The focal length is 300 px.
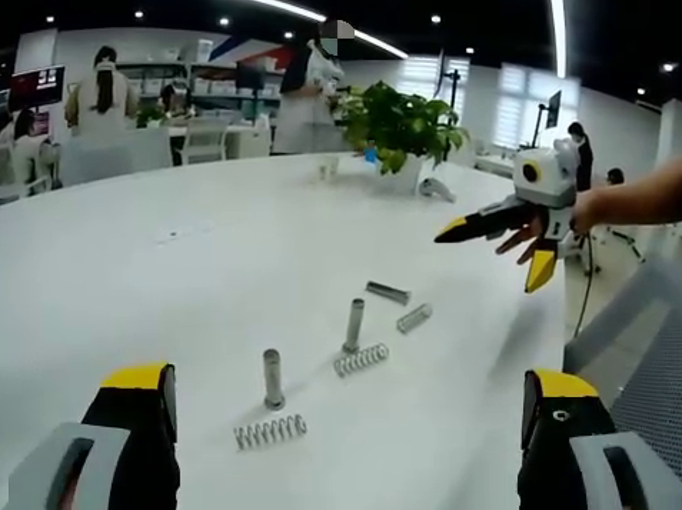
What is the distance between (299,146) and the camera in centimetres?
154.7

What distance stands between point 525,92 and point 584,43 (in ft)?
4.719

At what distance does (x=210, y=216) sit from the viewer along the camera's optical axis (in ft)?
1.859

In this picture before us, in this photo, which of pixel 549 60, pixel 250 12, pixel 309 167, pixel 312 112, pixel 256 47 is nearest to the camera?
pixel 309 167

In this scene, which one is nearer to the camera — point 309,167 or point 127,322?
point 127,322

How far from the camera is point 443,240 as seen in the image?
1.200 ft

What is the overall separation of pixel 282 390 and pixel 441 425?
0.435 ft

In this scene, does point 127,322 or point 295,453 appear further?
point 127,322

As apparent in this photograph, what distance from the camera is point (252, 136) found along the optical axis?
9.761ft

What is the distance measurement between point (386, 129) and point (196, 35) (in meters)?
4.915

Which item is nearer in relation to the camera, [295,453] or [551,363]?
[295,453]

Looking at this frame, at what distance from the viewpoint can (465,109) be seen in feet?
14.201

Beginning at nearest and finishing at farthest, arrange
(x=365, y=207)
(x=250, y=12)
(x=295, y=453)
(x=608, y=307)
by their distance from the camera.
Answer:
(x=295, y=453) → (x=608, y=307) → (x=365, y=207) → (x=250, y=12)

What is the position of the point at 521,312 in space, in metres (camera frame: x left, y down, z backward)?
(-0.246, 0.084, -0.360)

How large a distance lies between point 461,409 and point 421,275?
0.788 ft

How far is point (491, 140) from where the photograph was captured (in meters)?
4.233

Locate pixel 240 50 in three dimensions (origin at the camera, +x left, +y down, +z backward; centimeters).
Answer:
(184.1, -356.1, -425.2)

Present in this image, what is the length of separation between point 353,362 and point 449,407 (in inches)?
3.84

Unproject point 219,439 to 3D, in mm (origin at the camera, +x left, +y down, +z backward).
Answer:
(89, 136, -178)

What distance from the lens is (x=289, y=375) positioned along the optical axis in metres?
0.248

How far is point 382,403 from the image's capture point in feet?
0.752

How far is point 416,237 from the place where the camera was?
1.882 ft

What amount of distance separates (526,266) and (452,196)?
0.433 metres
